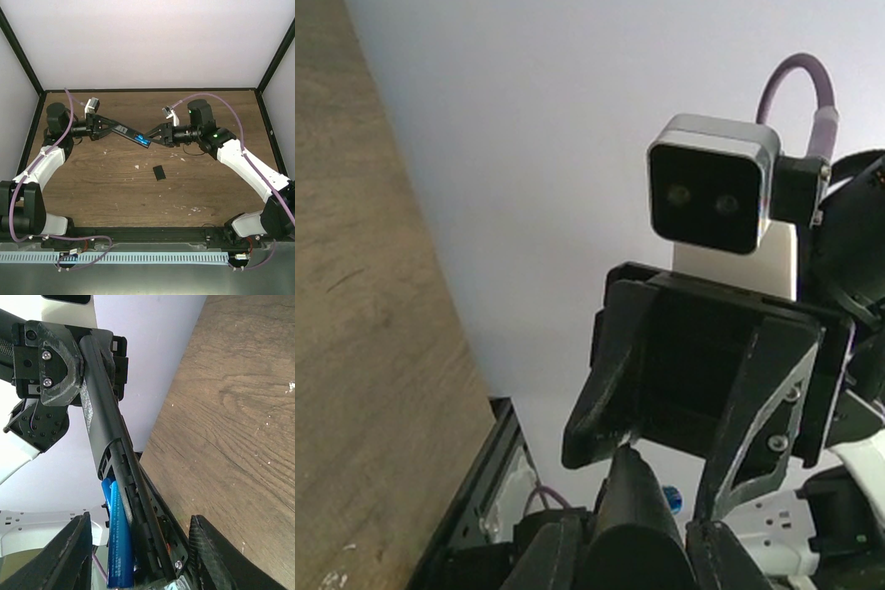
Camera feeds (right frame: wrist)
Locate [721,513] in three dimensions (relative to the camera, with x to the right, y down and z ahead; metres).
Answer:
(0.041, 0.068, 0.200)

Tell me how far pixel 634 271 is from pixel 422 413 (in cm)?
44.1

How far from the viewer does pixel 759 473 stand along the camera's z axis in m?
0.229

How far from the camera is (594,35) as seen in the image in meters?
0.747

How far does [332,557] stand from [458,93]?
20.50 inches

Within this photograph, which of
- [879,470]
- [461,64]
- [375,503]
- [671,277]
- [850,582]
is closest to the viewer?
[671,277]

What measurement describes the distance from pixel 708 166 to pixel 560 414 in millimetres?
711

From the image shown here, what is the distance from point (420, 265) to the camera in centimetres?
73.6

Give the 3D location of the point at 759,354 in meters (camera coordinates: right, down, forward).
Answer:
(0.058, 0.020, 0.219)

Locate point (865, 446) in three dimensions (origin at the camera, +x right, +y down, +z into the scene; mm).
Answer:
(184, 101, 422)

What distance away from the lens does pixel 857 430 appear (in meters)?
0.345

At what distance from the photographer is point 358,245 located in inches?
24.41

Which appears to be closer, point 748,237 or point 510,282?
point 748,237

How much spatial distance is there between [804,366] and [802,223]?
52 mm

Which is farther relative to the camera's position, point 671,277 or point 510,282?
point 510,282

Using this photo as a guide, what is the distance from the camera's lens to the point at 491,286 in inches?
33.31

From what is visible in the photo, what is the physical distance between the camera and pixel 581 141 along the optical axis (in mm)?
783

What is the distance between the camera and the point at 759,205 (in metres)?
0.226

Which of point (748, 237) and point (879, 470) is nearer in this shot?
point (748, 237)

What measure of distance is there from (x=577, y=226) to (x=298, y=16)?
35.9cm

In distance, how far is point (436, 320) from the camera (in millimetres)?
744

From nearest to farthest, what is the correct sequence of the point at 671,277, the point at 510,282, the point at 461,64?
the point at 671,277 < the point at 461,64 < the point at 510,282

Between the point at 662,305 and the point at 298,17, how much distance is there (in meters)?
0.532
